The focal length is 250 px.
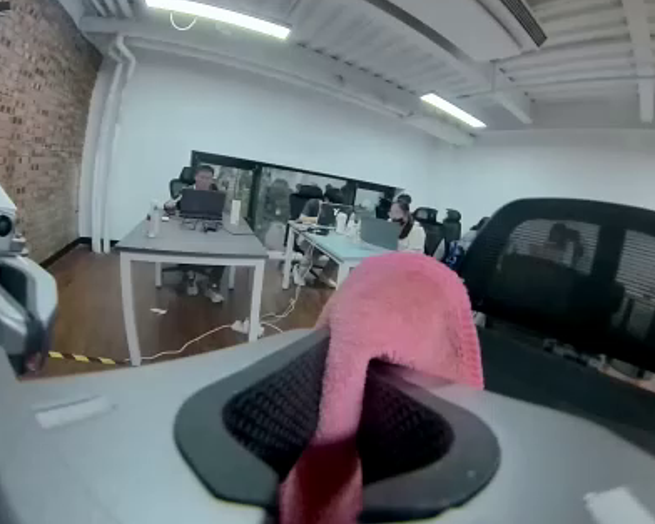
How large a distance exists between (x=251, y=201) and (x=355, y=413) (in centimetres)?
367.7

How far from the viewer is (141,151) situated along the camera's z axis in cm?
253.4

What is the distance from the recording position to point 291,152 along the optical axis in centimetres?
332.7

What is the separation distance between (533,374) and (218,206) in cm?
212.2

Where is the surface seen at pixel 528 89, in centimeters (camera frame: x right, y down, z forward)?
(269.4, -218.1, 224.9)

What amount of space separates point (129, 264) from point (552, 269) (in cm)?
151.7

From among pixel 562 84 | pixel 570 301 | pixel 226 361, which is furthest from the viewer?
pixel 562 84

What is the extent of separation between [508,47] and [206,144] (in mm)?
3484

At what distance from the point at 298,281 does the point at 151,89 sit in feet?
9.74

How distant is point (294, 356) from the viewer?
84mm

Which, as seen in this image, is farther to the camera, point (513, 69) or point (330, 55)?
point (330, 55)

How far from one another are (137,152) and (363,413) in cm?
363.8

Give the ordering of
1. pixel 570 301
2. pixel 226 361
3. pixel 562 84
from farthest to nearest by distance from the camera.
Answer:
pixel 562 84 > pixel 570 301 > pixel 226 361

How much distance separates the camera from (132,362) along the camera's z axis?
127.6cm

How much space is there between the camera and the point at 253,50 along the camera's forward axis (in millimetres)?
2146

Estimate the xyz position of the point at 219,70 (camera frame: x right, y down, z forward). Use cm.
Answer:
(-143.5, -236.1, 251.4)

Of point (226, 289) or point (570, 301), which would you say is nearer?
point (570, 301)

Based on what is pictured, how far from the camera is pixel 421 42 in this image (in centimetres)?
167.7

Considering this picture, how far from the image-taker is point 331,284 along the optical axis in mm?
3004

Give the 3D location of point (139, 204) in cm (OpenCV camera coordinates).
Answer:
(-240.0, -63.4, 276.9)

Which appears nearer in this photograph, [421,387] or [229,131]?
[421,387]

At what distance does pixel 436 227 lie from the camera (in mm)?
2476

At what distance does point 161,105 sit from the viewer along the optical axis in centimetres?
242.2
